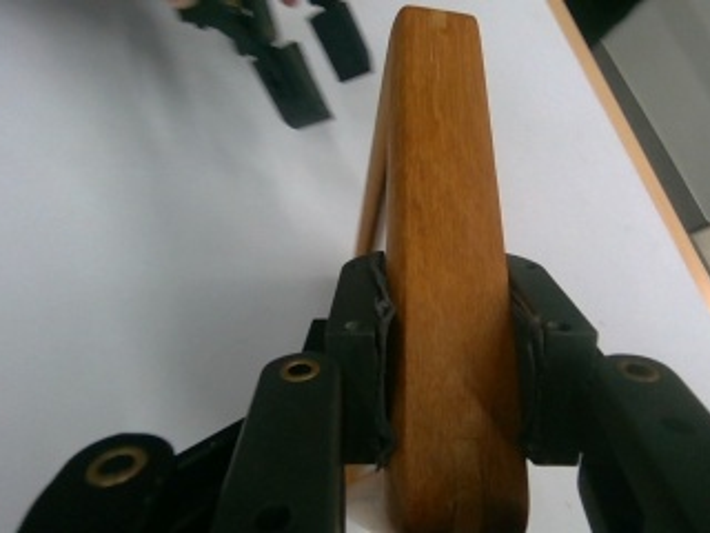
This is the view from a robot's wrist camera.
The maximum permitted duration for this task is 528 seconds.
Taking depth into account, what's the distance between the point at pixel (444, 254) and the spot at pixel (38, 414)?
About 19.1 cm apart.
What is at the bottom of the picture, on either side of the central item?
The jaws of a gripper.
Work out how far the spot at pixel (74, 103) is from the camera's viewpoint.
Roughly 25.5 cm from the viewpoint.
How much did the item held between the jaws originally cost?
The photo cannot show what the item originally cost.
What's the range from the camera to the point at pixel (444, 254)?
The point at pixel (444, 254) sits about 8.7 cm away.
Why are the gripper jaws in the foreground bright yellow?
They are black, not yellow.
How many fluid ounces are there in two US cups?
16 US fluid ounces.
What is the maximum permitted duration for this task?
The maximum permitted duration is 528 seconds.
